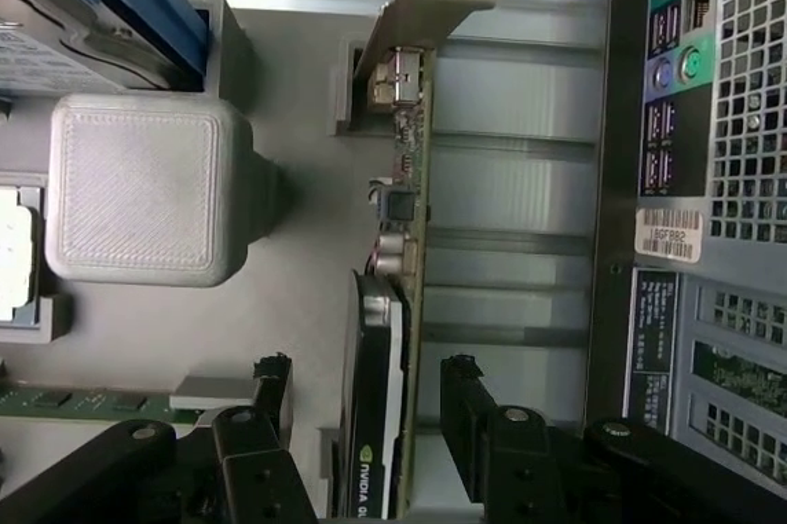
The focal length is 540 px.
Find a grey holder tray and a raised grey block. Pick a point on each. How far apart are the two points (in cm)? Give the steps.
Grey holder tray: pixel (306, 242), depth ≈ 22.1 cm
Raised grey block: pixel (149, 187), depth ≈ 7.8 cm
Difference across the image ≈ 2.1 cm
Depth difference = 22.1 - 7.8 = 14.3 cm
Straight-line distance = sqrt(difference across the image^2 + depth difference^2) = sqrt(2.1^2 + 14.3^2) = 14.5 cm
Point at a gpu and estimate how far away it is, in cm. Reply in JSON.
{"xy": [402, 213], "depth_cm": 15.0}
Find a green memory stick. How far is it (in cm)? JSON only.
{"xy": [44, 399], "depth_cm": 20.2}
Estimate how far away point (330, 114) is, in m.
0.217
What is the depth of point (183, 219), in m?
0.078
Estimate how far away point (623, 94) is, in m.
0.209
